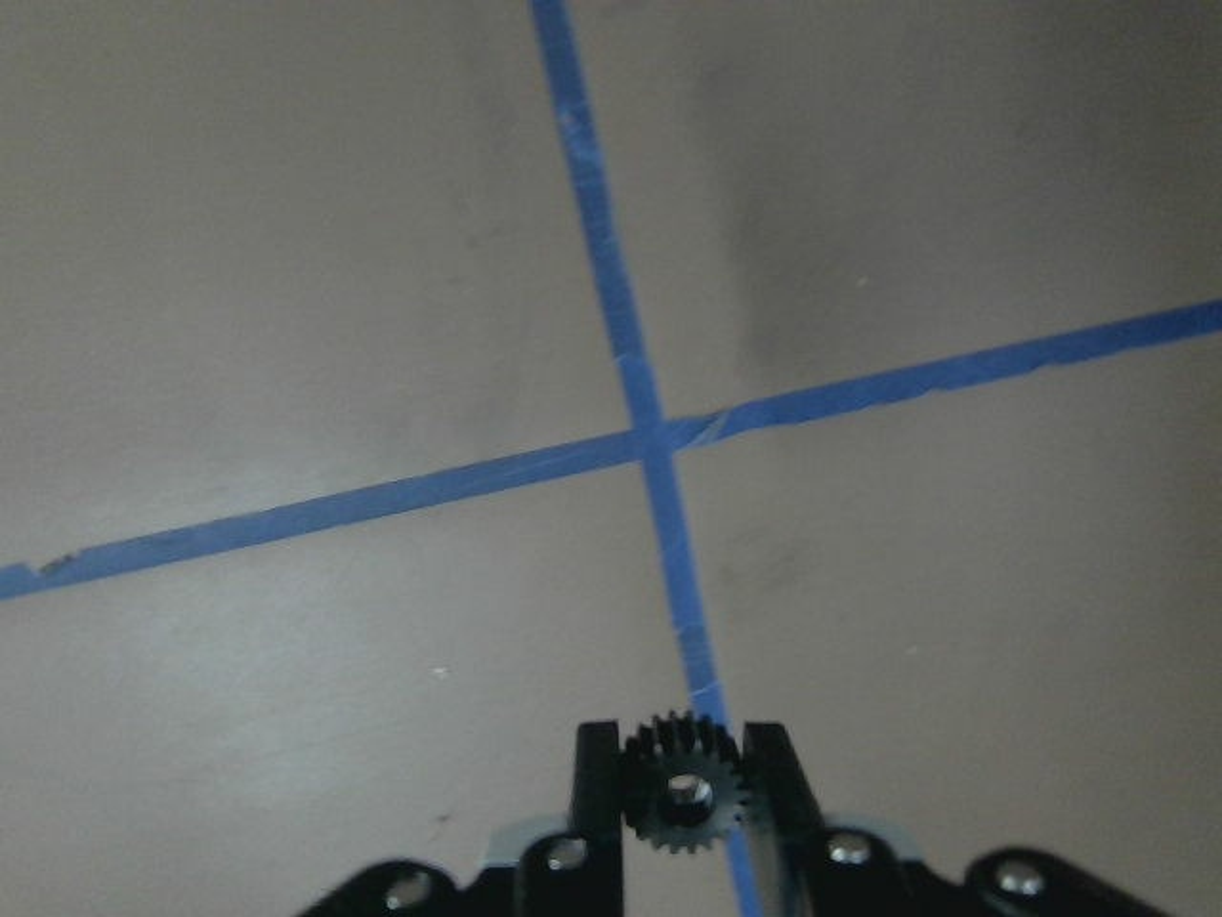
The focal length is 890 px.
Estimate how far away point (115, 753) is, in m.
0.281
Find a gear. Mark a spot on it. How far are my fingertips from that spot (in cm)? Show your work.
Where the fingertips would meet: pixel (680, 778), depth ≈ 16.0 cm
Gear: pixel (684, 791), depth ≈ 14.9 cm
Forward = object depth - fingertip depth = 14.9 - 16.0 = -1.1 cm
Right of the fingertips ≈ 0.0 cm
Down from the fingertips ≈ -0.2 cm
Total distance = √(forward² + right² + down²) = √((-1.1)² + 0.0² + (-0.2)²) = 1.1 cm
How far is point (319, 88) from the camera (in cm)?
24.1
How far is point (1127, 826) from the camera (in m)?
0.310
